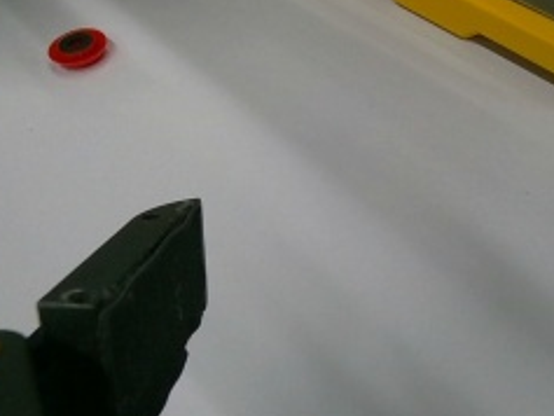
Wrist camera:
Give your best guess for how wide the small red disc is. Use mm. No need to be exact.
29mm

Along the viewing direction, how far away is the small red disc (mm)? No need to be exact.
266mm

